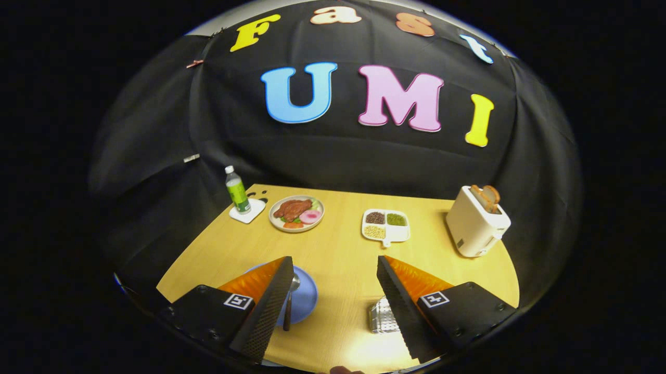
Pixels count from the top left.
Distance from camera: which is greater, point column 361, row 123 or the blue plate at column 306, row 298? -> Point column 361, row 123.
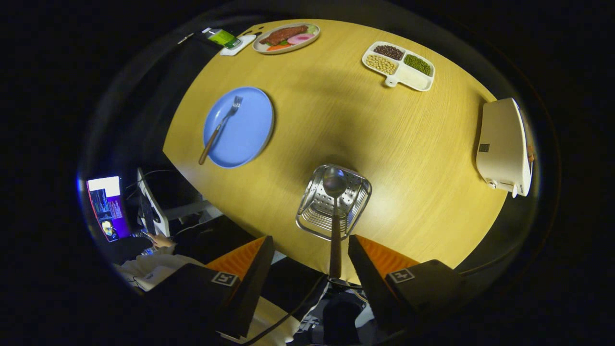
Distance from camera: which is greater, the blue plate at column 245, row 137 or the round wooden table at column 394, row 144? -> The blue plate.
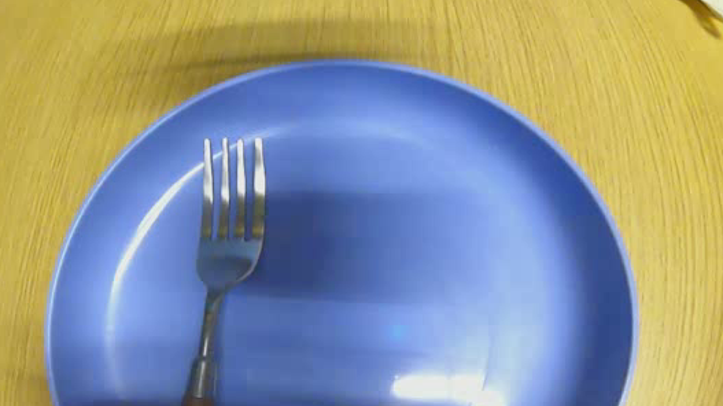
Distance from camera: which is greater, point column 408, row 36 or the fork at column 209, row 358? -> Point column 408, row 36.
